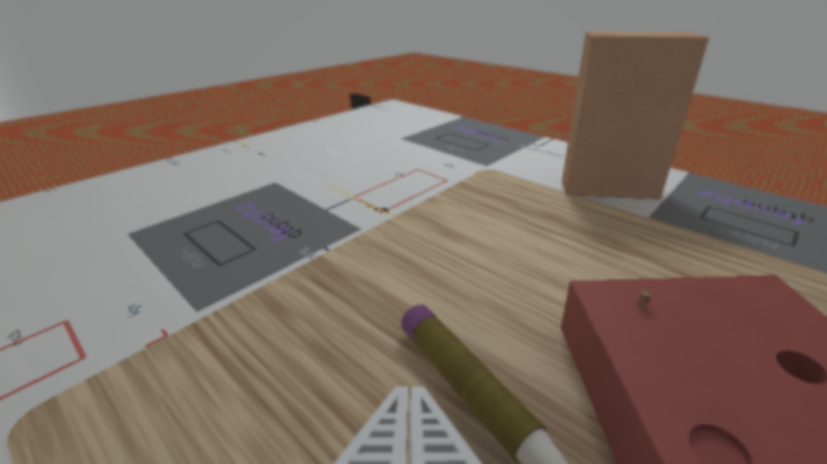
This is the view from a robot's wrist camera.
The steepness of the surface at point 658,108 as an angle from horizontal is 90 deg.
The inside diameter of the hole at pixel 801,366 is 15 mm.
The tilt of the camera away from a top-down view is 58 deg.
